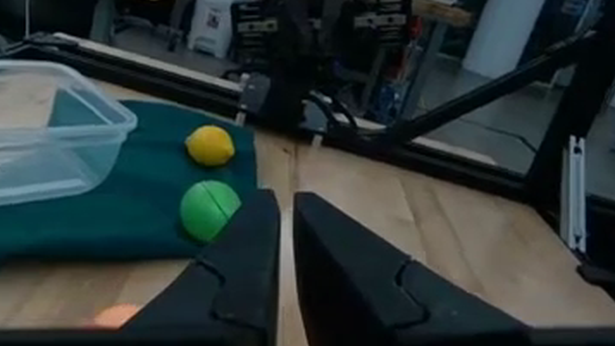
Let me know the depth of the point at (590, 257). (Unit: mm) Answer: 724
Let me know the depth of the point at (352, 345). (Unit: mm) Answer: 74
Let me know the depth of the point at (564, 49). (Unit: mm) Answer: 753
